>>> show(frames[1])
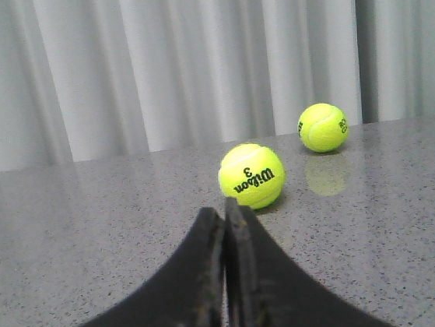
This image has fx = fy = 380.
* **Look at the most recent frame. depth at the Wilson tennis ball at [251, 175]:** 37 cm
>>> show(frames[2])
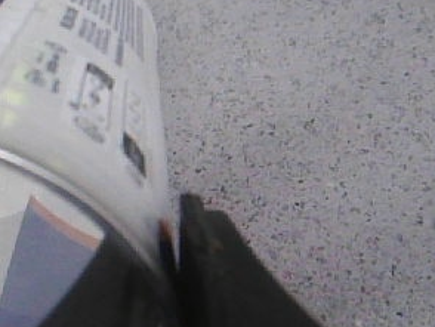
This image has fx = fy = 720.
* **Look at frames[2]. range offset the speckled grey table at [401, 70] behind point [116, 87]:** 27 cm
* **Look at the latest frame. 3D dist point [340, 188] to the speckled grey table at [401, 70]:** 8 cm
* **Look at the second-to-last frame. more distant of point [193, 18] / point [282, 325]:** Point [193, 18]
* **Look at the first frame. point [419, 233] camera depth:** 31 cm
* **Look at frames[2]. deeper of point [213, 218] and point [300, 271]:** Point [300, 271]
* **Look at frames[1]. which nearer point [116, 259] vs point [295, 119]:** Point [116, 259]
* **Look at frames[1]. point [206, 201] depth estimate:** 44 cm
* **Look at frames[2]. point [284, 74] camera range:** 40 cm
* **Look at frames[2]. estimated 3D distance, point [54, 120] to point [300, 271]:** 27 cm
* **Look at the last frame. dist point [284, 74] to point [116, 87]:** 27 cm
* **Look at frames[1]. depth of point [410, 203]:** 36 cm
